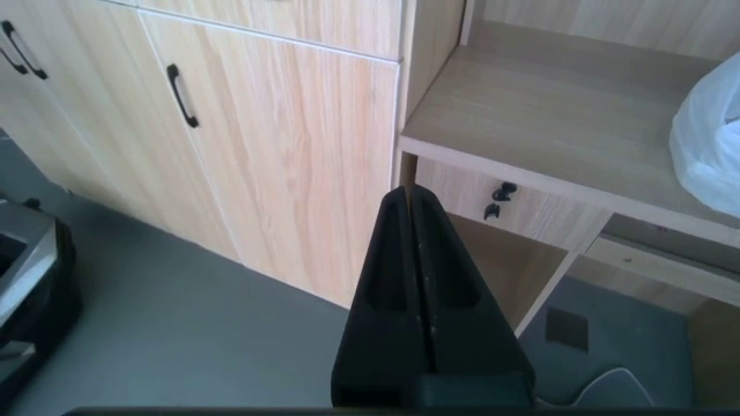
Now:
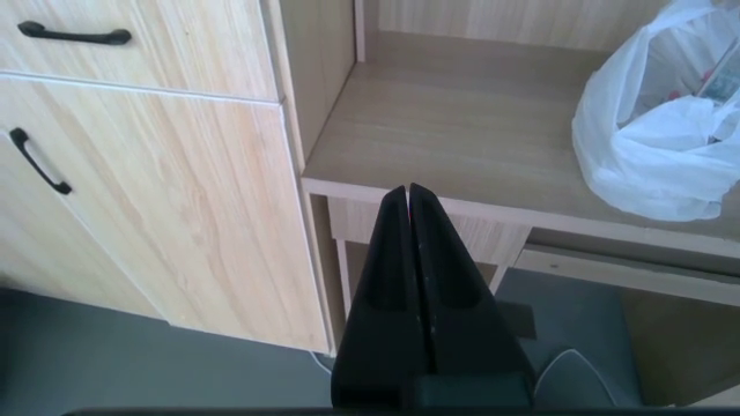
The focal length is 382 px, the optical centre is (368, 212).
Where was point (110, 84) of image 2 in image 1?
[257, 32]
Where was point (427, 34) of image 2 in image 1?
[530, 26]
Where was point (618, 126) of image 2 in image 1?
[725, 121]
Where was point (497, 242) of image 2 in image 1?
[573, 225]
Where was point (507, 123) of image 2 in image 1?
[601, 115]
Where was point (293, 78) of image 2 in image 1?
[413, 41]
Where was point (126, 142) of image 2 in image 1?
[256, 85]
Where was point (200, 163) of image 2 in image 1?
[313, 112]
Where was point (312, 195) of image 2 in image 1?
[404, 154]
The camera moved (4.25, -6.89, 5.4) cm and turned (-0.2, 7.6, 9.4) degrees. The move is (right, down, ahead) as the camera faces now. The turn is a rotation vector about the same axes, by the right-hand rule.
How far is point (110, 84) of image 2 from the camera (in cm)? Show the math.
Same point in image 1: (257, 32)
Lens distortion: small
With the camera's turn undone = (257, 32) rotated by (0.2, -7.6, -9.4) degrees = (169, 46)
Shift in x = 169 − 110 = 59 px
Pixels from centre = 169 − 368 = -199 px
Depth = (focal length × move right − pixels from centre × move ahead) ÷ shift = (382 × 4.25 − (-199) × 5.4) ÷ 59 = (1623.5 − (-1074.6)) ÷ 59 = 2698.1 ÷ 59 = 45.7 cm
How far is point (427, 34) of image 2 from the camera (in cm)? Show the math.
Same point in image 1: (530, 26)
Lens distortion: small
With the camera's turn undone = (530, 26) rotated by (0.2, -7.6, -9.4) degrees = (443, 13)
Shift in y = 13 − 34 = -21 px
Pixels from centre = 13 − 212 = -199 px
Depth = (focal length × move down − pixels from centre × move ahead) ÷ shift = (382 × (-6.89) − (-199) × 5.4) ÷ (-21) = (-2631.98 − (-1074.6)) ÷ (-21) = -1557.38 ÷ (-21) = 74.2 cm
